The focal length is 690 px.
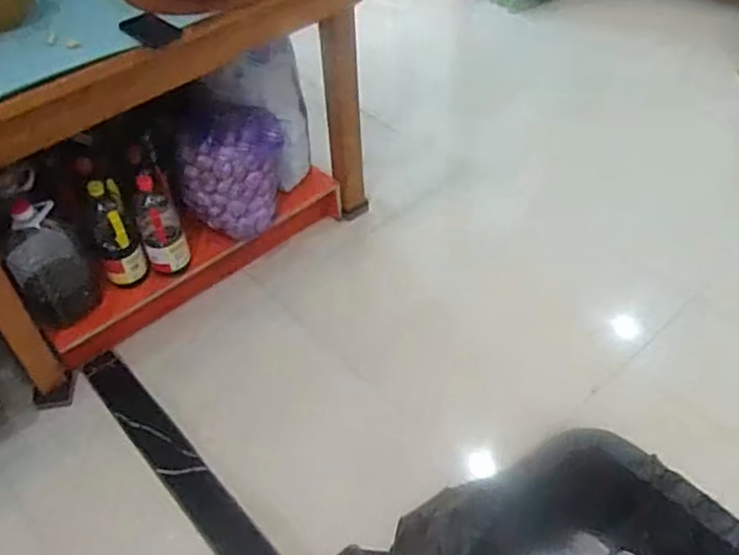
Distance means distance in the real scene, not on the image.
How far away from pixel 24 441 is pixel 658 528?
146.0 centimetres

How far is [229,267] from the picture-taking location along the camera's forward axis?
6.893 ft

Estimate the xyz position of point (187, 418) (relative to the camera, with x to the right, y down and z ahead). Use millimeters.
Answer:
(-465, 356, 1734)

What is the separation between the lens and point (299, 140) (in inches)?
80.83

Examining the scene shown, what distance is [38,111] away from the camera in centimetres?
131.7

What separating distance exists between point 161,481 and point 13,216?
2.358 ft

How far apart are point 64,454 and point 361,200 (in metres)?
1.121

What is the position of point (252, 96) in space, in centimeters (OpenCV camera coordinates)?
(-33.6, -51.1, 194.1)

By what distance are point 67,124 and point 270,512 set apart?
943mm

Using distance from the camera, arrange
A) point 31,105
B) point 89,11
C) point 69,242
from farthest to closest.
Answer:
point 69,242, point 89,11, point 31,105

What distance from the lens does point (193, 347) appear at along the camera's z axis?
1.905 m

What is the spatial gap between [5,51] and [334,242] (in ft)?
3.693

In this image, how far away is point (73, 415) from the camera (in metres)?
1.728

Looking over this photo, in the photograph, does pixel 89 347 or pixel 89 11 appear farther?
pixel 89 347

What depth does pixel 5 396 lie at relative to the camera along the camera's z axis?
1.731 meters

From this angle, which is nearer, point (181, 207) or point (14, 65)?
point (14, 65)

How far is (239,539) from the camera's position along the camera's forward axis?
153.7 centimetres

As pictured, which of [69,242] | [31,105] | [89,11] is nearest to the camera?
[31,105]

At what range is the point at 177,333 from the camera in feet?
6.326

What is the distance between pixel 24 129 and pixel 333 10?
0.790 meters

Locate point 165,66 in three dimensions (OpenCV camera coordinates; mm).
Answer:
(-434, -446, 1441)

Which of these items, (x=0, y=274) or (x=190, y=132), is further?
(x=190, y=132)

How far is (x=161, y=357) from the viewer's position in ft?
6.094
